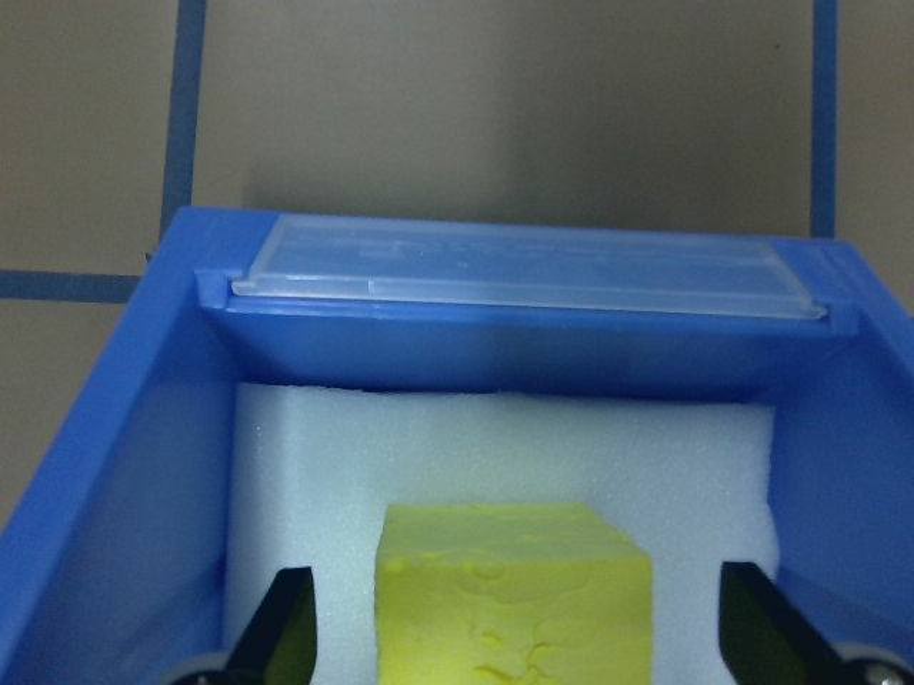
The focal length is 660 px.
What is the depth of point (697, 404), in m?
0.219
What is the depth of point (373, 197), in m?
0.243
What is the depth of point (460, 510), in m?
0.203
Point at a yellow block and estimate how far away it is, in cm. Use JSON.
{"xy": [496, 592], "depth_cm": 15.0}
